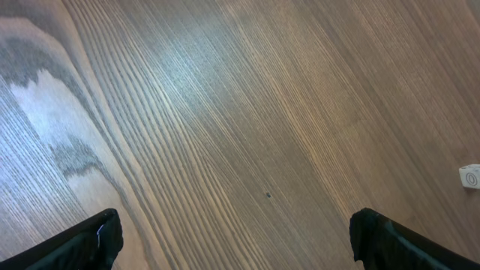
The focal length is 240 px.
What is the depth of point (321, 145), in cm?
34.0
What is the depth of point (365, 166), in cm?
34.9
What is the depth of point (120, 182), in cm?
29.5
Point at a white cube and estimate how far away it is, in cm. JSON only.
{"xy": [469, 171], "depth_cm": 36.4}
